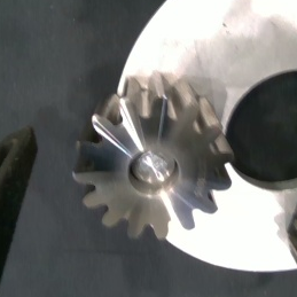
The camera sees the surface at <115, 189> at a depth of 0.117 m.
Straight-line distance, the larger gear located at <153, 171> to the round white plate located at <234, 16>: 0.061 m.
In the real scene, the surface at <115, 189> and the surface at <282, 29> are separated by 0.081 m, point to point.
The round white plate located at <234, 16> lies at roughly 0.130 m from the camera.
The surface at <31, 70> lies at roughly 0.142 m from the camera.
